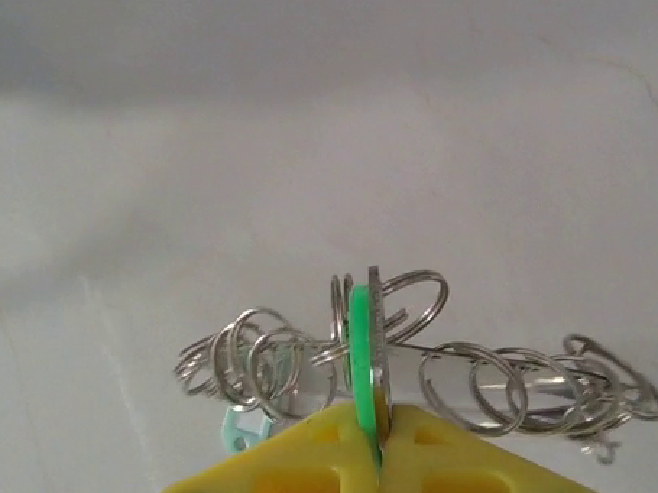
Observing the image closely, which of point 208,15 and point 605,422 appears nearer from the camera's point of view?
point 605,422

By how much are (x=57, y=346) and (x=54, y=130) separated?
0.115 meters

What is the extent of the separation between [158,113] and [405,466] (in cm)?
27.9

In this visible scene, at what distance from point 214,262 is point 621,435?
0.214 metres

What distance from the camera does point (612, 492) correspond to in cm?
25.5

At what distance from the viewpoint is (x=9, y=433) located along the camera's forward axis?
0.935 ft

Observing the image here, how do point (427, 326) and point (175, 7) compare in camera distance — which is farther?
point (175, 7)

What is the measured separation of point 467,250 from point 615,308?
78 mm

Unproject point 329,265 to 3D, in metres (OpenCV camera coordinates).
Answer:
(0.000, 0.009, 0.288)

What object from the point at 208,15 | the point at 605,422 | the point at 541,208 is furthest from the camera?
the point at 208,15

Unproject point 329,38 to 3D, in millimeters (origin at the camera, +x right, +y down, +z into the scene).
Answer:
(0, -115, 313)

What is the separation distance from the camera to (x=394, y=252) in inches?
11.26

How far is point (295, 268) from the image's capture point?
28.9cm

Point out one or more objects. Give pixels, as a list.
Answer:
- keyring [378, 337]

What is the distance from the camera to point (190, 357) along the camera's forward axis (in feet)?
0.931

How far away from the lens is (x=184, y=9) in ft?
1.061

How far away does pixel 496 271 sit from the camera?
0.279m

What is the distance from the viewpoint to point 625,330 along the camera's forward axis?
0.879ft
